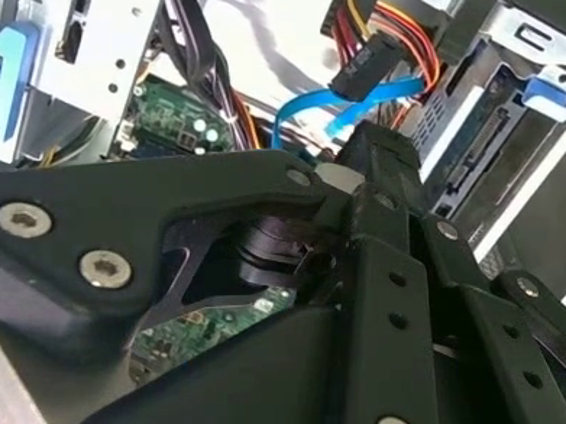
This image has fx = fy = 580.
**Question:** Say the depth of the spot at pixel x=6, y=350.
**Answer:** 7.0 cm.

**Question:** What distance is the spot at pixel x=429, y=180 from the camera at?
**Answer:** 23.5 cm.

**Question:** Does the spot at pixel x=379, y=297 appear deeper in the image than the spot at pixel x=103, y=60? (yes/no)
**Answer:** No.

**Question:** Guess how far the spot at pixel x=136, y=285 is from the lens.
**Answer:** 7.4 cm.

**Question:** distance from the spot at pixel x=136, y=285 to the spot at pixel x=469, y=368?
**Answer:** 5.3 cm.

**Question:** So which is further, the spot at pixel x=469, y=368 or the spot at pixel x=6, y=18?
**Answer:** The spot at pixel x=6, y=18.

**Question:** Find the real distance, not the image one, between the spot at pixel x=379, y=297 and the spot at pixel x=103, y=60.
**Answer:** 15.8 cm.

